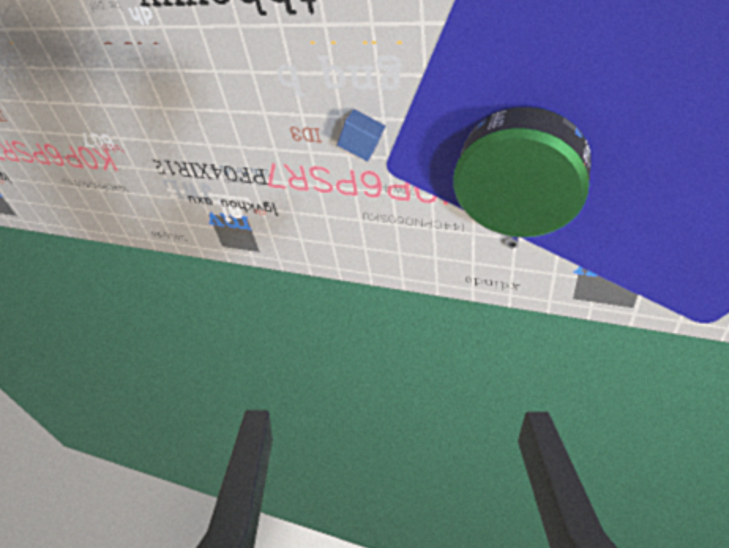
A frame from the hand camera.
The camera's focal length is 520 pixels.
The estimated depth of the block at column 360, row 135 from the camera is 367 millimetres.
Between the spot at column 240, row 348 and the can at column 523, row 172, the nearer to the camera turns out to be the can at column 523, row 172.
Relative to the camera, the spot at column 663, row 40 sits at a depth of 282 millimetres.
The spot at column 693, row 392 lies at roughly 1785 millimetres from the camera.
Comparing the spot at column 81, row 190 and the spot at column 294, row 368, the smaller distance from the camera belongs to the spot at column 81, row 190.
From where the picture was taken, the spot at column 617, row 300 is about 420 millimetres away.
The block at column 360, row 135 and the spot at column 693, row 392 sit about 1879 millimetres from each other.
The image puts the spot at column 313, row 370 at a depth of 2568 millimetres.
